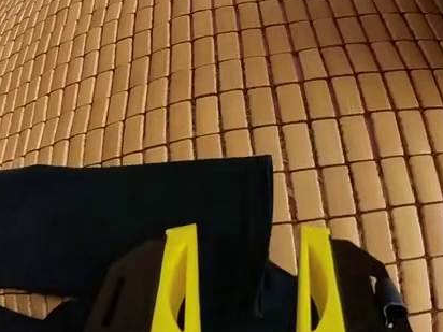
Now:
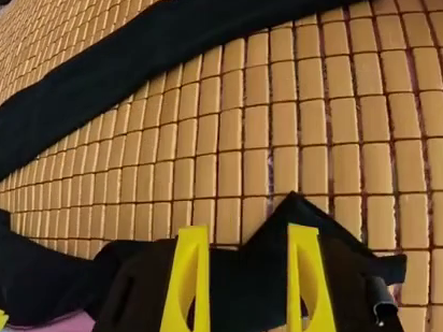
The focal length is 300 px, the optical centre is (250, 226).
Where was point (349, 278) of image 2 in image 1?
on the gripper
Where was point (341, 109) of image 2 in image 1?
[302, 182]
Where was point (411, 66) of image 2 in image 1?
[370, 132]
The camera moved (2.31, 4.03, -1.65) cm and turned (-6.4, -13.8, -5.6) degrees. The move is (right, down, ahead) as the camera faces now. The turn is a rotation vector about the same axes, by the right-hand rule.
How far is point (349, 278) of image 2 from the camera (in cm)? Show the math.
Match in image 1: it moves with the camera, so can't triangulate
Depth by eye ≈ 8.9 cm
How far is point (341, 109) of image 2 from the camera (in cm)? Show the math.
Match in image 1: (302, 182)
Lens distortion: too large to triangulate
Depth by eye ≈ 21.2 cm
